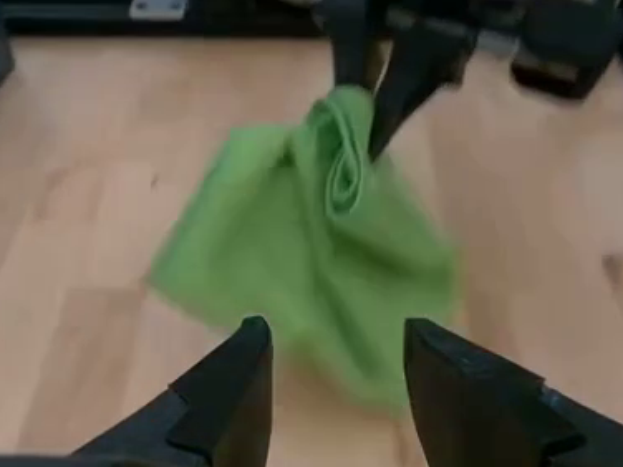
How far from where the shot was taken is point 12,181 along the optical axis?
374 mm

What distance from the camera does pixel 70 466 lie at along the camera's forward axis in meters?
0.034

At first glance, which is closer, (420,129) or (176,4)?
(420,129)

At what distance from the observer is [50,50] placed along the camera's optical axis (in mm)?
484

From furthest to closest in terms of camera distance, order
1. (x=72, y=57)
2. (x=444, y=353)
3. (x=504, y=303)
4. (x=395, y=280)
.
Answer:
(x=72, y=57), (x=504, y=303), (x=395, y=280), (x=444, y=353)

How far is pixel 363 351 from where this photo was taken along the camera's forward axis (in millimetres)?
265

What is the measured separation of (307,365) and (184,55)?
0.323 meters

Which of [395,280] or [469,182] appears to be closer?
[395,280]

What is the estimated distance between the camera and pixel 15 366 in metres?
0.281

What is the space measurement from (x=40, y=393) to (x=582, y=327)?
0.301 m

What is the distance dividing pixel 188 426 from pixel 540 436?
4.1 cm

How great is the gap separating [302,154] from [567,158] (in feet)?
0.826

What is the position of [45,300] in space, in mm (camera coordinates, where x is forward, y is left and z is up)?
(310, 158, -40)

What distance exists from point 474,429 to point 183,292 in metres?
0.165

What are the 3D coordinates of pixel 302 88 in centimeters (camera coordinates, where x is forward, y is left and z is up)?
(45.6, 0.8, 12.1)

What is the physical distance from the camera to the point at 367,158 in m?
0.257

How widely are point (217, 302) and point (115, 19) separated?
14.77 inches

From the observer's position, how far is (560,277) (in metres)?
0.334

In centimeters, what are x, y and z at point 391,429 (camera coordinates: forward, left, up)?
(26.7, -4.0, -9.9)

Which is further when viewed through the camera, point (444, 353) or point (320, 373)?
point (320, 373)

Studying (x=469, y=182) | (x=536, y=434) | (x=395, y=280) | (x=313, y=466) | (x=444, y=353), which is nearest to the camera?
(x=536, y=434)

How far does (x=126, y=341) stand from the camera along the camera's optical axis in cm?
29.3

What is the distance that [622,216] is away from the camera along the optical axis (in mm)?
371
